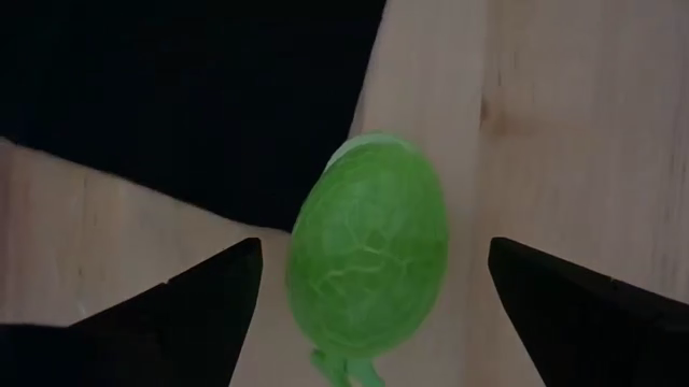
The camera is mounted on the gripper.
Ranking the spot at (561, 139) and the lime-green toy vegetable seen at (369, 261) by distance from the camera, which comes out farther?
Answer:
spot at (561, 139)
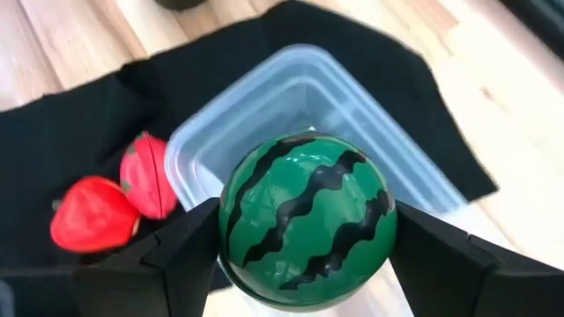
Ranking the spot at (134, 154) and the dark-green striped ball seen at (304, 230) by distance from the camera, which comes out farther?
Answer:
spot at (134, 154)
